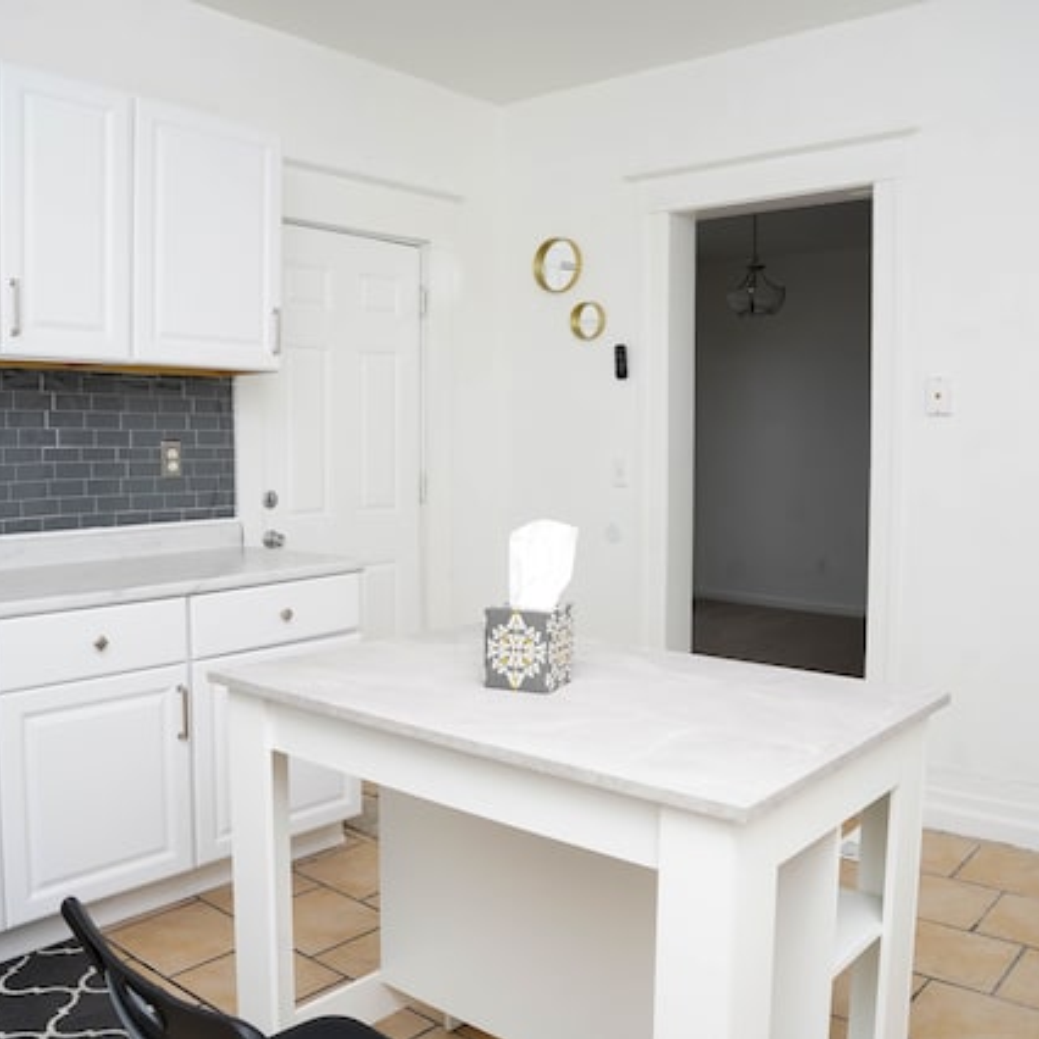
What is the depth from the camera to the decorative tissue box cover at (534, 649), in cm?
199.5
